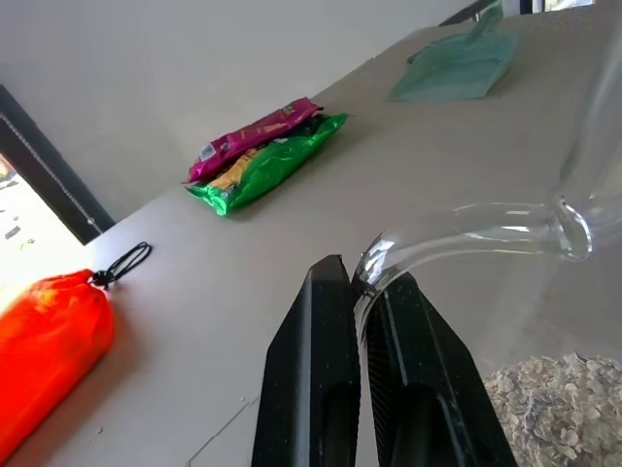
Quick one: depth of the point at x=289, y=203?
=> 15.5 inches
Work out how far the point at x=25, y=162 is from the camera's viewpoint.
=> 22.3 inches
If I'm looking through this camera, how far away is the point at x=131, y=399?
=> 10.2 inches
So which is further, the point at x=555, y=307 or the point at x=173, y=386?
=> the point at x=173, y=386
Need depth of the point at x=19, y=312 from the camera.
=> 11.1 inches
